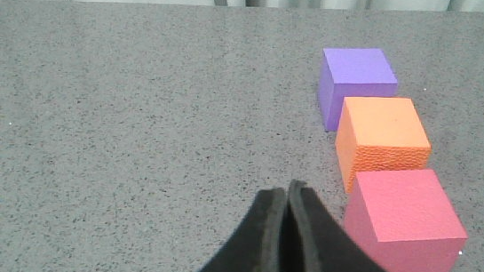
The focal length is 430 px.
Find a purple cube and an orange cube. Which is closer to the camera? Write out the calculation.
Purple cube: pixel (360, 73), depth ≈ 41.6 cm
Orange cube: pixel (382, 136), depth ≈ 34.7 cm
Depths: 34.7 < 41.6
Closer: orange cube
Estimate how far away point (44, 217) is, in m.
0.34
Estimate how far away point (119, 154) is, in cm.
39.5
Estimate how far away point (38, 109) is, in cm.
43.5
